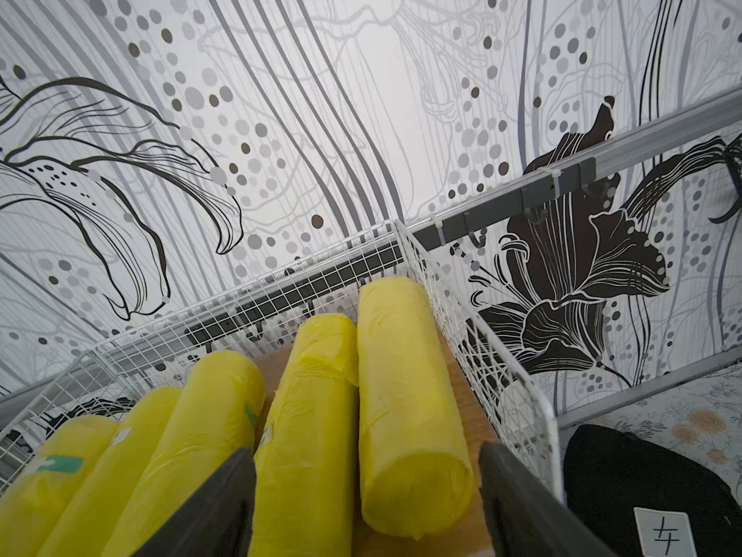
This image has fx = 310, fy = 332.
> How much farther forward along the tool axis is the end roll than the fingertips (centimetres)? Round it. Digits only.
4
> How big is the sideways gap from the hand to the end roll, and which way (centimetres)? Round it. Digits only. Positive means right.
2
